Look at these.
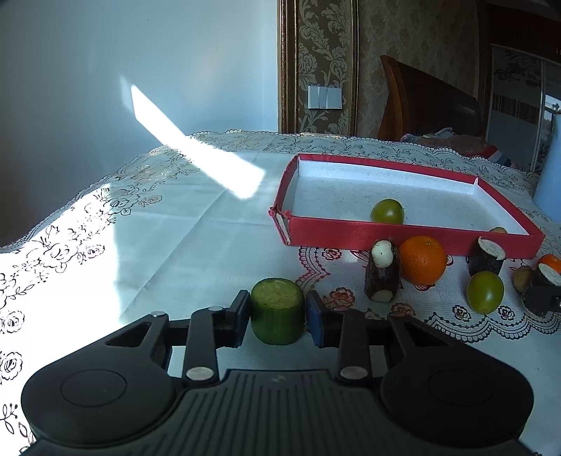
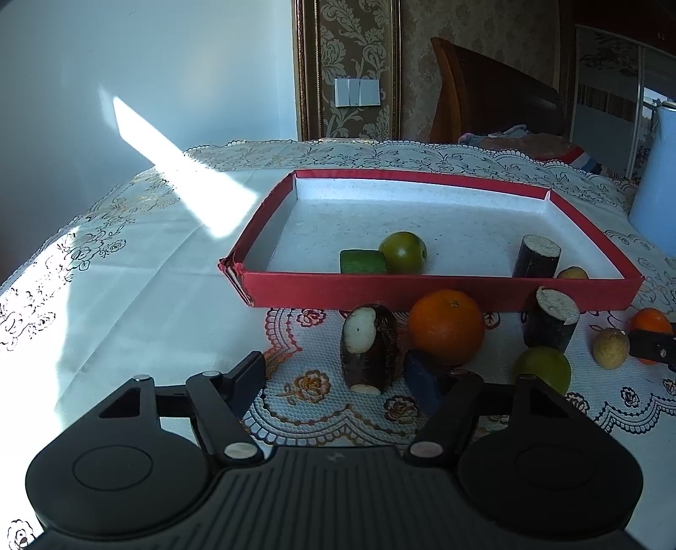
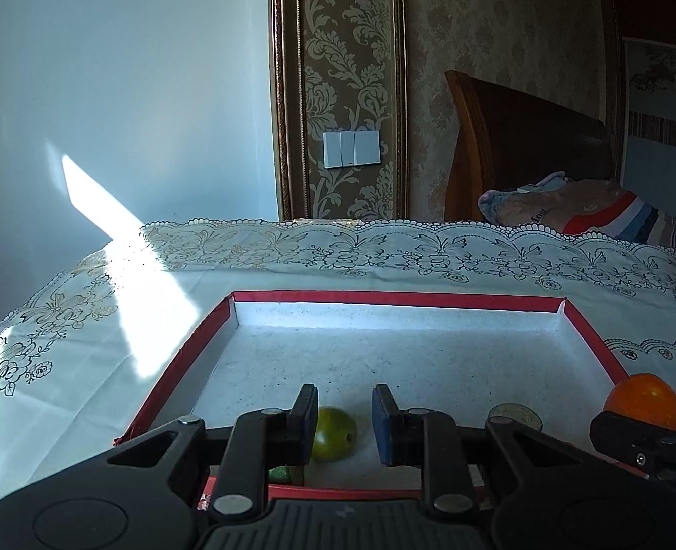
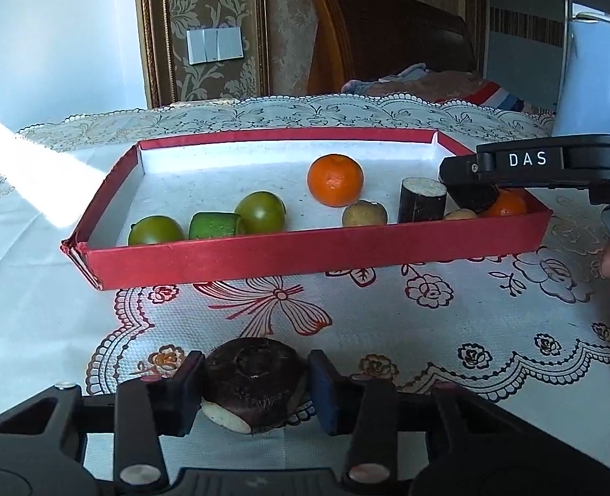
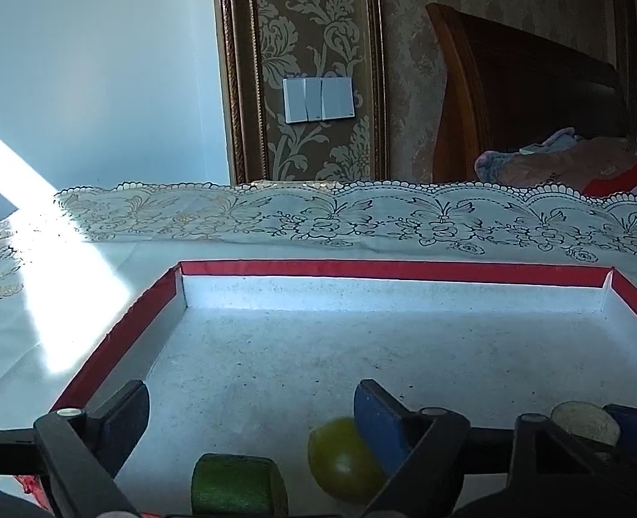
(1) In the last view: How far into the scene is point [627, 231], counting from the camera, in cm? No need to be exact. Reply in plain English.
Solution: The depth of point [627, 231] is 46 centimetres.
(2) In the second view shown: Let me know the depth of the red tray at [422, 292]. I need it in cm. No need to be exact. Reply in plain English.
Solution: Seen from the camera, the red tray at [422, 292] lies at a depth of 18 centimetres.
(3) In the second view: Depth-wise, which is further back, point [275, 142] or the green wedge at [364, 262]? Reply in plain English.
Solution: Depth comparison of point [275, 142] and the green wedge at [364, 262]: the farther is point [275, 142].
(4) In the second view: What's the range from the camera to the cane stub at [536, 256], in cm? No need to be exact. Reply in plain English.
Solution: The depth of the cane stub at [536, 256] is 19 centimetres.
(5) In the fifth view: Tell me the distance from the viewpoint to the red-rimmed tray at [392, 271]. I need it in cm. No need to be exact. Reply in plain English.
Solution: Looking through the camera, the red-rimmed tray at [392, 271] is about 30 centimetres away.
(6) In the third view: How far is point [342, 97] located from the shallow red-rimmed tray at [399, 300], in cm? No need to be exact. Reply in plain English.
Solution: Taking depth into account, point [342, 97] and the shallow red-rimmed tray at [399, 300] are 71 centimetres apart.
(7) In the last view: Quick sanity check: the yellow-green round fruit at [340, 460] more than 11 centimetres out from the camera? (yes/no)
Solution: Yes
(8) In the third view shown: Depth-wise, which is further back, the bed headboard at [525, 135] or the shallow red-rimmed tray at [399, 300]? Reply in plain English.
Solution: Looking at the bed headboard at [525, 135] and the shallow red-rimmed tray at [399, 300], the one further back is the bed headboard.
